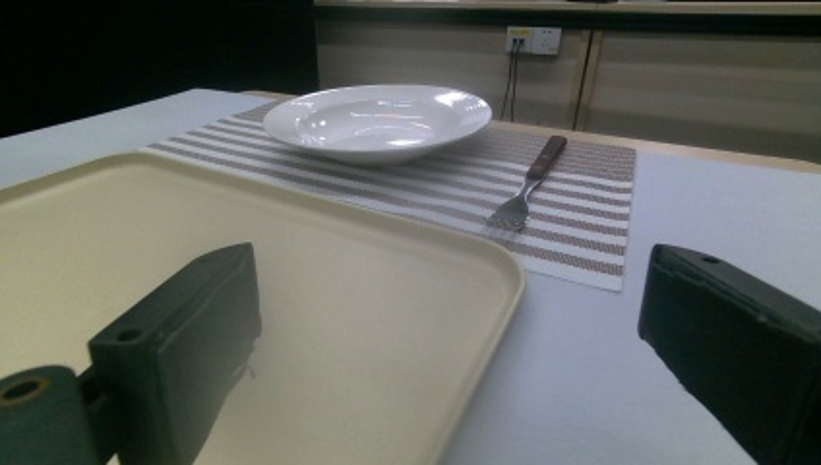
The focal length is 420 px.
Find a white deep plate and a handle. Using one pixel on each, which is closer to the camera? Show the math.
White deep plate: pixel (368, 124), depth ≈ 44.9 cm
Handle: pixel (545, 159), depth ≈ 35.2 cm
Compare the depths: 35.2 < 44.9
Closer to the camera: handle
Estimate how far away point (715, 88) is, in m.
1.22
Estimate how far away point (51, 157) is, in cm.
41.0
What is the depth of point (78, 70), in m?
0.74
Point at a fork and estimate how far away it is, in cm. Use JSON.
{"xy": [508, 217], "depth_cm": 28.8}
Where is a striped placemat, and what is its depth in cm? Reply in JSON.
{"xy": [446, 188], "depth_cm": 33.1}
